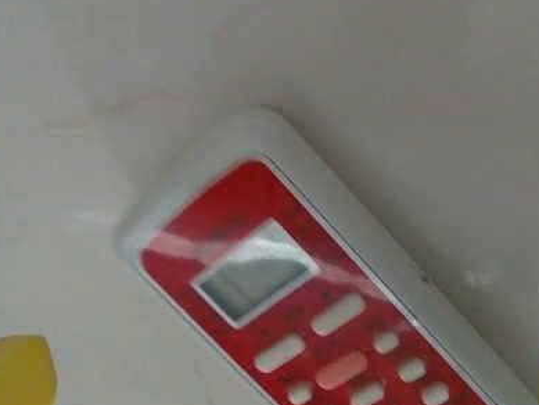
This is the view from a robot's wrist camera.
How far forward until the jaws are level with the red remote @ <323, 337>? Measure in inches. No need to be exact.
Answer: 1
